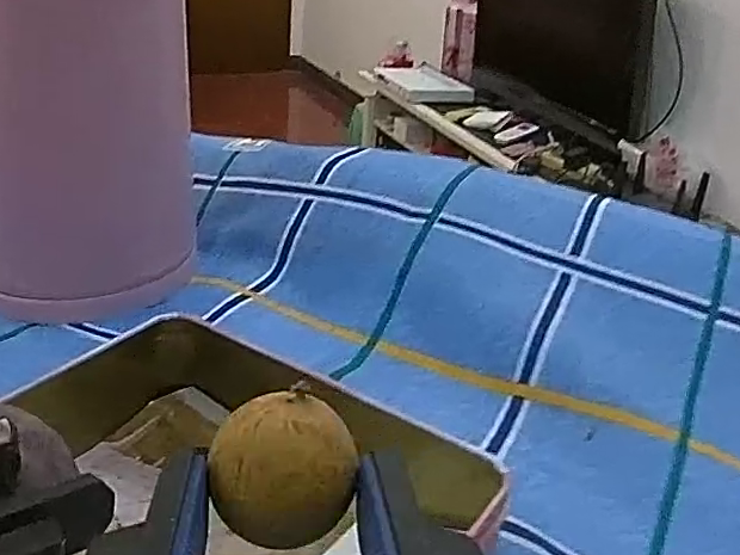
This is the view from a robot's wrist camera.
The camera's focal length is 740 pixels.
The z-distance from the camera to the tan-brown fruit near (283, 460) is 12 cm.
